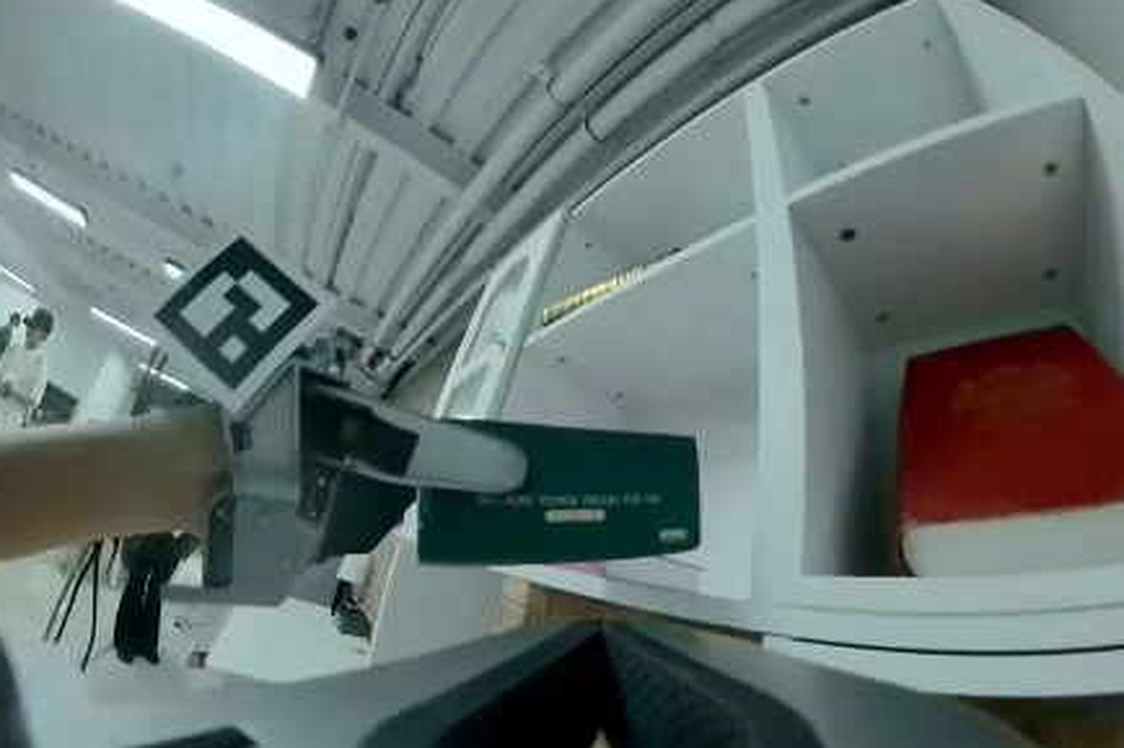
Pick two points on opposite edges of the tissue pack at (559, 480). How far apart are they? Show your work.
Real span ≈ 6.8 cm
Edge pixels: (559, 428), (559, 562)
Apparent span = 562 - 428 = 134 px
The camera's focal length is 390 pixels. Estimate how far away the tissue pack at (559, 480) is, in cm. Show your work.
Distance = focal length × real span / apparent span = 390 × 6.8 / 134 = 19.8 cm
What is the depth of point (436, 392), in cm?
225.6
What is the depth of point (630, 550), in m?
0.203
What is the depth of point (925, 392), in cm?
28.3
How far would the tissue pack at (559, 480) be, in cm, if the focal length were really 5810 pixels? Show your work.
Distance = focal length × real span / apparent span = 5810 × 6.8 / 134 = 294.8 cm
